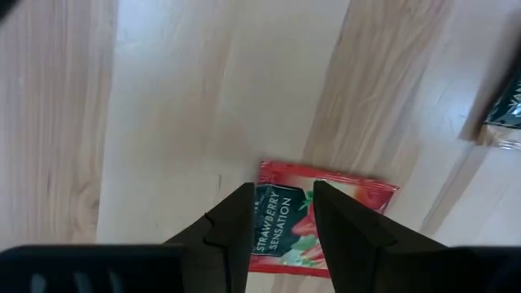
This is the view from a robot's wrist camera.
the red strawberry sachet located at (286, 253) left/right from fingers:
0.4 centimeters right
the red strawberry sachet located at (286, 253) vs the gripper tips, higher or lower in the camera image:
lower
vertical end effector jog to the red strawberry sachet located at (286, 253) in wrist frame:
5.0 centimeters down
